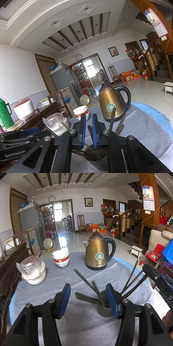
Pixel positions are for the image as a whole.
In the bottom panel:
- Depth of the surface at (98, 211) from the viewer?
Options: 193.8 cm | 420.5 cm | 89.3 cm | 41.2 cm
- 420.5 cm
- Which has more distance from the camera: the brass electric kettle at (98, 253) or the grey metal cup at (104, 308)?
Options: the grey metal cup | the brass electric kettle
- the brass electric kettle
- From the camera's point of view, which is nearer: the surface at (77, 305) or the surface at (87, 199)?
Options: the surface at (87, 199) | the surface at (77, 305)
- the surface at (77, 305)
